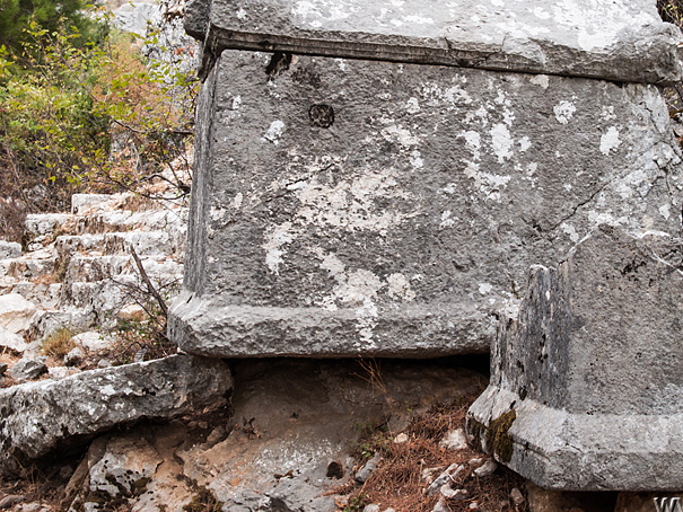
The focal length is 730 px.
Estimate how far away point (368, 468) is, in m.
2.75
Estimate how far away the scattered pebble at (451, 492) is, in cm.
244.3
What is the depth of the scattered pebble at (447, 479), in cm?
251.2
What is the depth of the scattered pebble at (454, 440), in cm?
273.2
